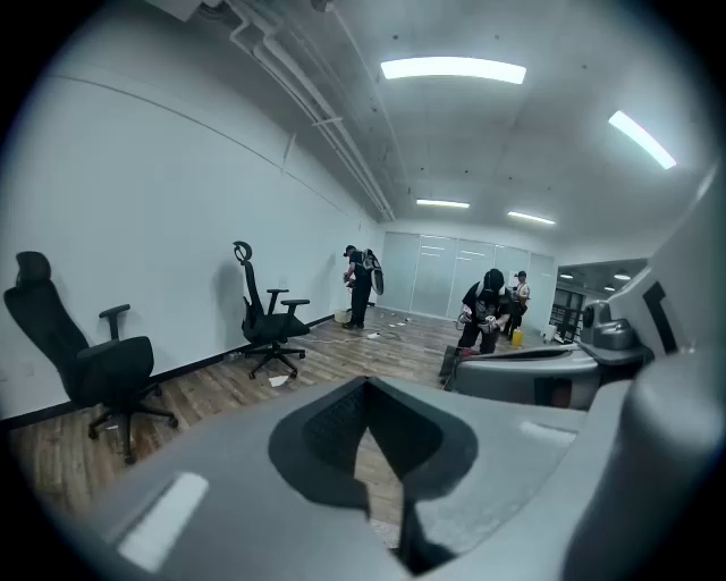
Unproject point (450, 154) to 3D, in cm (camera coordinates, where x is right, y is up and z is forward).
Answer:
(172.7, 274.6, 273.3)

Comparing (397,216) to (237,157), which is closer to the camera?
(237,157)

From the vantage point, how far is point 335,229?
10.163 feet

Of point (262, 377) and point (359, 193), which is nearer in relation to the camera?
point (262, 377)

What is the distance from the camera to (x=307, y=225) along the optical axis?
2389 millimetres

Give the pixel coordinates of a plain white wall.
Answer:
[170, 216]

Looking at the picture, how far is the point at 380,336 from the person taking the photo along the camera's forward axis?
2.841 metres

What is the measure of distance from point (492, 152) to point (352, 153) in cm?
267.6

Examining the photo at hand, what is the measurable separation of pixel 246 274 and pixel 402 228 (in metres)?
4.650

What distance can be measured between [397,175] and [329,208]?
2287 mm

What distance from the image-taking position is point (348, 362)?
1.881 m

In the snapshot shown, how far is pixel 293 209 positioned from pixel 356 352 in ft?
6.802

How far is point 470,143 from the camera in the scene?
2.279 metres

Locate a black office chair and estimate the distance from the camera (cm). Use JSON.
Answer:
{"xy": [272, 323], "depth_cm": 149.4}

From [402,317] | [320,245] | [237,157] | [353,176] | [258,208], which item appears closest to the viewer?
[237,157]

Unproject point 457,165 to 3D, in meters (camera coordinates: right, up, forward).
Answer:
(2.010, 2.736, 2.994)

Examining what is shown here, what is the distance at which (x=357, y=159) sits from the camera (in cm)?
225.8

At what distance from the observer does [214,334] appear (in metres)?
1.328

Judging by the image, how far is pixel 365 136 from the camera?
2616 mm
